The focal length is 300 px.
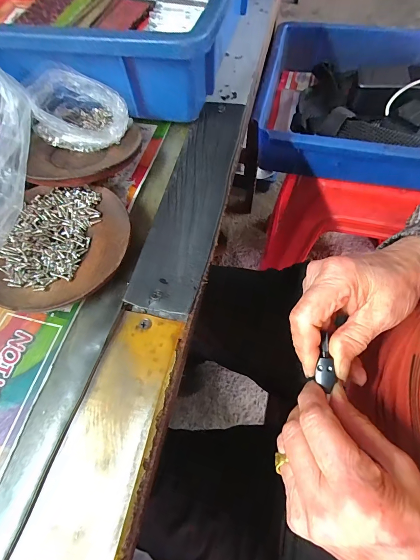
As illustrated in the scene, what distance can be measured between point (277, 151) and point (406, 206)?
0.705 ft

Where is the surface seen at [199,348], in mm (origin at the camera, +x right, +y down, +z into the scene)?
(-13, 89, 382)

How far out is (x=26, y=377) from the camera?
0.636 ft

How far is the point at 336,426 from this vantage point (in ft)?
0.534

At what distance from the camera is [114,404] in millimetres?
185

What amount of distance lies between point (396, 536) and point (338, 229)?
44.9cm

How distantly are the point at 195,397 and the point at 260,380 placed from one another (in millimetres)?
453

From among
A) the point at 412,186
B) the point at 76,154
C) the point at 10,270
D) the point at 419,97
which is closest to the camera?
the point at 10,270

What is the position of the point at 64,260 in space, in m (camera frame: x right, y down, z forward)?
(-0.110, -0.015, 0.224)

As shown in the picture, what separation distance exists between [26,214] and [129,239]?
3.77 inches

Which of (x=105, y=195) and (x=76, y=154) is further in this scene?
(x=76, y=154)

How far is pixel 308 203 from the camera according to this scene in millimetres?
506

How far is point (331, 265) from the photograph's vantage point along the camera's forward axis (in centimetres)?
20.0

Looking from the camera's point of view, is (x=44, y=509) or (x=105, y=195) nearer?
(x=44, y=509)

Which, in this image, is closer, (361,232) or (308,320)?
(308,320)

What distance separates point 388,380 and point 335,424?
110 millimetres

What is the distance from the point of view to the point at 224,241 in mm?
999

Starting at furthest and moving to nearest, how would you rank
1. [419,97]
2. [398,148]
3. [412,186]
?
[419,97]
[412,186]
[398,148]

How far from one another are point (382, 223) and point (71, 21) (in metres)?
0.514

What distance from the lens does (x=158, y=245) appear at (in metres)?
0.228

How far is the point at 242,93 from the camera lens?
32.5cm

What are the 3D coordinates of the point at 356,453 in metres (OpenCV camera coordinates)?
(0.074, 0.088, 0.151)

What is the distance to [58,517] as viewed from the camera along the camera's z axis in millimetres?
159
